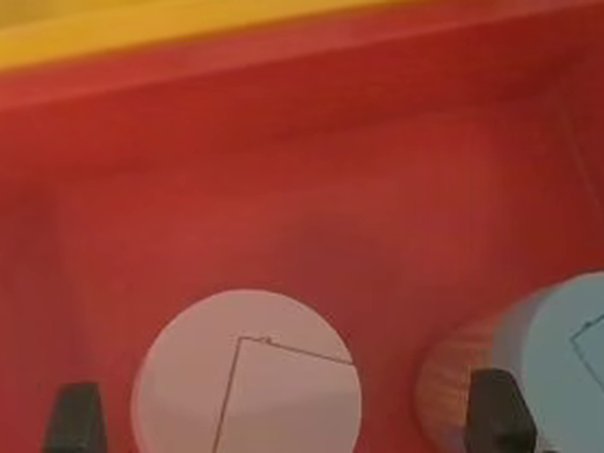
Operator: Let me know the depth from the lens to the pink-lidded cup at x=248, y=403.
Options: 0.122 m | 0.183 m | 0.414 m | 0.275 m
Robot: 0.183 m
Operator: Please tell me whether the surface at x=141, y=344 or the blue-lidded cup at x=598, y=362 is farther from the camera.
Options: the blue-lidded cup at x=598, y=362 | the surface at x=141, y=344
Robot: the surface at x=141, y=344
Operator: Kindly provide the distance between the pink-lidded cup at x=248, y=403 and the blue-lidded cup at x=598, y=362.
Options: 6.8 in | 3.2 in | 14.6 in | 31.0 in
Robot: 3.2 in
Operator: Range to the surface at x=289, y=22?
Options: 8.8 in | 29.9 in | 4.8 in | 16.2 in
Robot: 8.8 in
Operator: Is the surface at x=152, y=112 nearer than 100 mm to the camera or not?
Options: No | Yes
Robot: No
